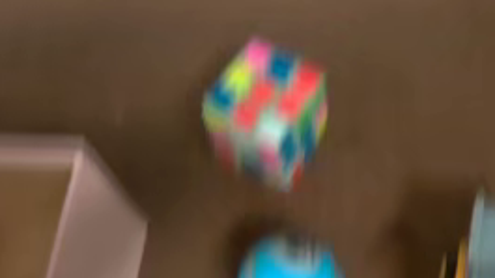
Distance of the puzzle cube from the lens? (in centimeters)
35.5
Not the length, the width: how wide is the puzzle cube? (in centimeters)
7.5
